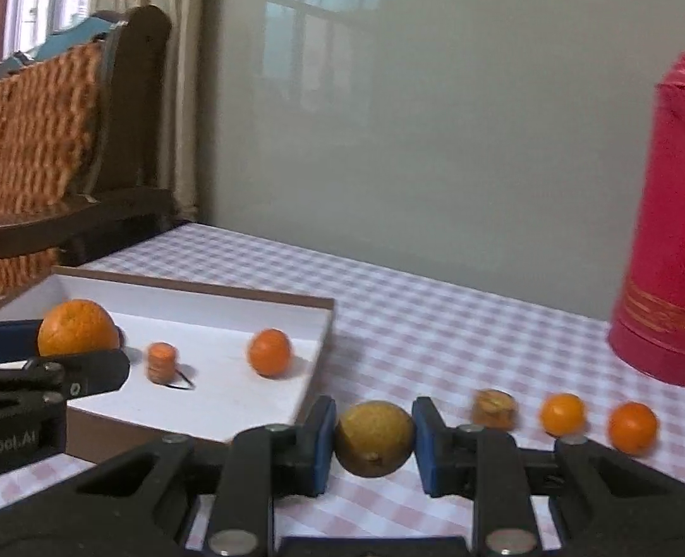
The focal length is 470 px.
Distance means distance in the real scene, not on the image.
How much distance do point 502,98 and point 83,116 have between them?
660mm

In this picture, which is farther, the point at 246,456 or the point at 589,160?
the point at 589,160

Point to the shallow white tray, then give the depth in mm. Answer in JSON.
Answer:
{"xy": [285, 304], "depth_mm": 428}

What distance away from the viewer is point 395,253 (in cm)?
67.8

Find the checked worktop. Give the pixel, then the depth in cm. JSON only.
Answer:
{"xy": [449, 323], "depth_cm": 49.2}

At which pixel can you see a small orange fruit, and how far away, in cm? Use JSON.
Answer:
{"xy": [269, 353], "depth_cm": 36.8}

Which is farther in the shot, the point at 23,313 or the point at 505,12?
the point at 505,12

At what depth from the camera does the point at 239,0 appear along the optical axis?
69.7 centimetres

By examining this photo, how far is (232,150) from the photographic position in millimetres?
787

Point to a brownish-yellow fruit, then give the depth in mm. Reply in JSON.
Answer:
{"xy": [375, 438], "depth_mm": 121}

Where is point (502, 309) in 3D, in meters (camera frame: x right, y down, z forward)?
(0.188, 0.036, 0.531)

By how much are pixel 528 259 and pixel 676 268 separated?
0.228 metres

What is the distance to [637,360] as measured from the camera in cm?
40.1

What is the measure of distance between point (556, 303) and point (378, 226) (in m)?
0.274

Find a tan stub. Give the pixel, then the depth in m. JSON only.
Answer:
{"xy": [493, 406], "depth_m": 0.319}

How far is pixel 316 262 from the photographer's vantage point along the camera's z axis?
643mm

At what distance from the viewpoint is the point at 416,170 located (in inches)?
24.68

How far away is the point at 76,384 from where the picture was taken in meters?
0.163

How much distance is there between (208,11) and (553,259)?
71.6cm

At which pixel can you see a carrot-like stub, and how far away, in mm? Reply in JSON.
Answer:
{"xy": [162, 361], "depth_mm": 352}

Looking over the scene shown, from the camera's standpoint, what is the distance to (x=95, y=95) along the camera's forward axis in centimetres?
67.5

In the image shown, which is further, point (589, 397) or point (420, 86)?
point (420, 86)

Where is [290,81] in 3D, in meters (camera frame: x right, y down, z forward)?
(-0.085, -0.309, 0.691)
